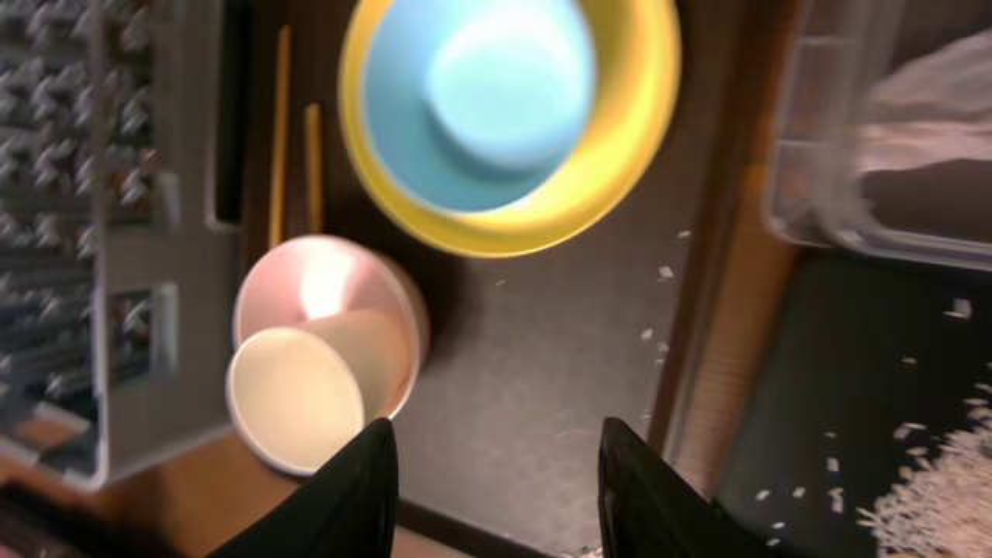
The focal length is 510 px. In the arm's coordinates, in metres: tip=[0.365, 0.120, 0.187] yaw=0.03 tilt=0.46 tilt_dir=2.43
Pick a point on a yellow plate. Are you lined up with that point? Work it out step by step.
Yellow plate: at (543, 216)
Where the gripper would land: (615, 301)
Gap right in the image ≈ -0.040 m
Gap up in the image ≈ 0.045 m
Image right, in the arm's axes = (cos(yaw), sin(yaw)) = (cos(0.03), sin(0.03)) = (1.000, 0.030)
Image up, in the arm's axes = (-sin(yaw), cos(yaw)) = (-0.030, 1.000)
Move = gap right × image right + gap up × image up = -0.040 × (1.000, 0.030) + 0.045 × (-0.030, 1.000) = (-0.041, 0.044) m
New position = tip + move = (0.365, 0.120) + (-0.041, 0.044) = (0.324, 0.164) m
Distance to move = √((-0.041)² + 0.044²) = 0.060 m
Lined up (within 0.02 m)? 0.060 ≥ 0.02, so no
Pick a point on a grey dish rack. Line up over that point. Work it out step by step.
Grey dish rack: at (118, 242)
Where the gripper would land: (615, 301)
Gap right in the image ≈ -0.267 m
Gap up in the image ≈ 0.029 m
Image right, in the arm's axes = (cos(yaw), sin(yaw)) = (cos(0.03), sin(0.03)) = (1.000, 0.030)
Image up, in the arm's axes = (-sin(yaw), cos(yaw)) = (-0.030, 1.000)
Move = gap right × image right + gap up × image up = -0.267 × (1.000, 0.030) + 0.029 × (-0.030, 1.000) = (-0.268, 0.021) m
New position = tip + move = (0.365, 0.120) + (-0.268, 0.021) = (0.097, 0.141) m
Distance to move = √((-0.268)² + 0.021²) = 0.269 m
Lined up before the move (within 0.02 m)? 0.269 ≥ 0.02, so no
